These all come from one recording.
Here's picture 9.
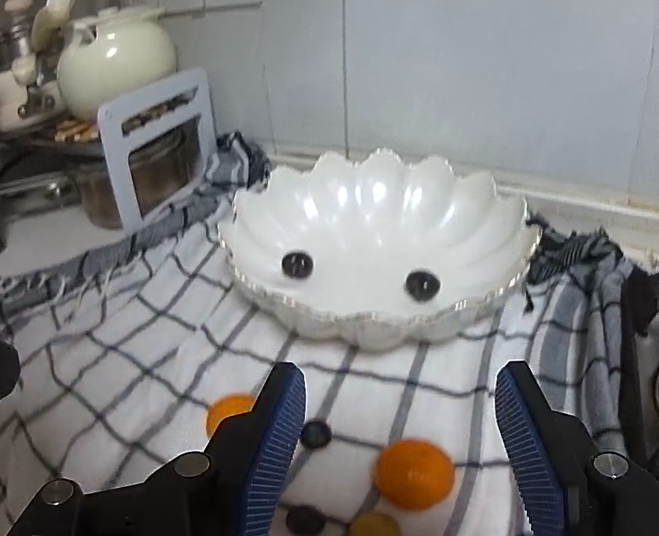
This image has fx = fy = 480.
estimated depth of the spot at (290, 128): 59.7cm
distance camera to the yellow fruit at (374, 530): 23.3cm
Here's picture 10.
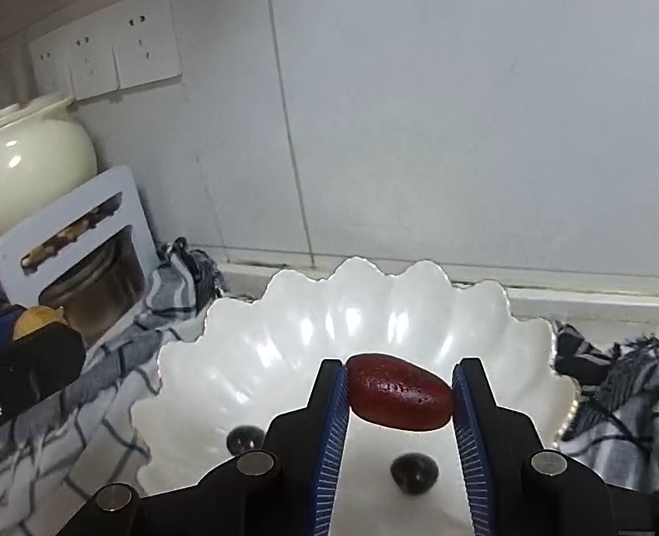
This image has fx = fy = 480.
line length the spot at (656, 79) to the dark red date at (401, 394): 29.5cm
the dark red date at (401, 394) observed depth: 11.9cm
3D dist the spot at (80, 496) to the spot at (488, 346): 34.1cm
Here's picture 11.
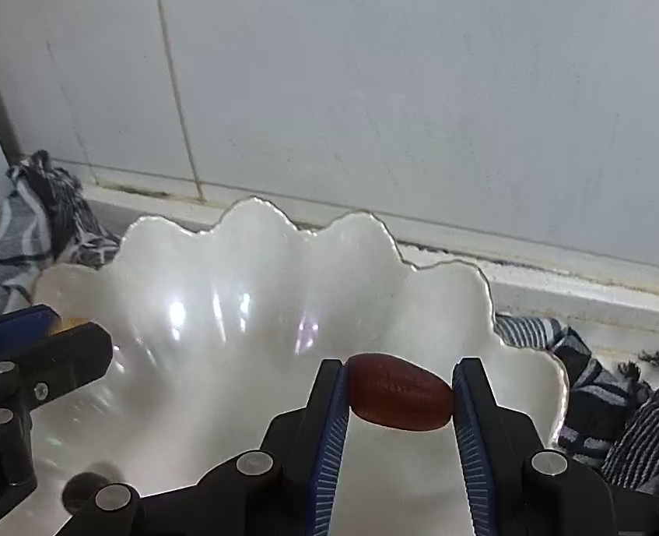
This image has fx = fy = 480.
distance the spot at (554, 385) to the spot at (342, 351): 11.4cm
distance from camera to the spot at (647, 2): 13.5cm
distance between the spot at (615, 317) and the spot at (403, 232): 13.3cm
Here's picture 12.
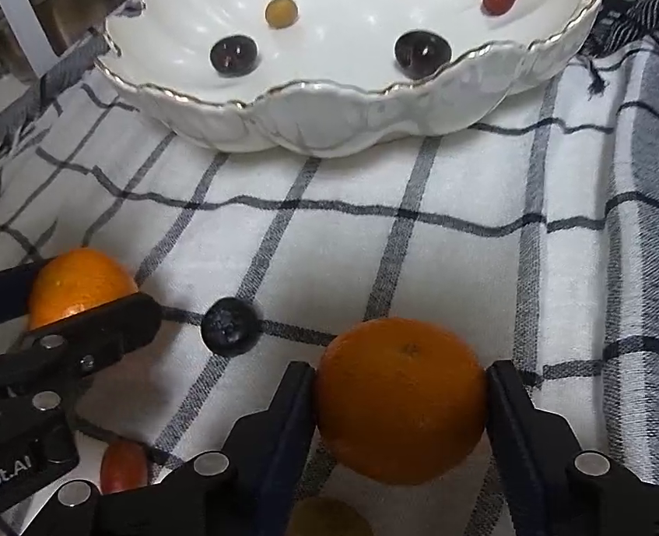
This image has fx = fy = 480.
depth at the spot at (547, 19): 22.1cm
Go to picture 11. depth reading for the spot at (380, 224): 24.4cm
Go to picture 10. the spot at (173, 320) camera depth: 46.7cm
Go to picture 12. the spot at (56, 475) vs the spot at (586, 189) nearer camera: the spot at (56, 475)
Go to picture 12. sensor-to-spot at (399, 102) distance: 15.5cm
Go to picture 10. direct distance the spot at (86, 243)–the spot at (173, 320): 11.7cm
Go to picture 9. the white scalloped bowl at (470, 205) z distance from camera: 48.4cm
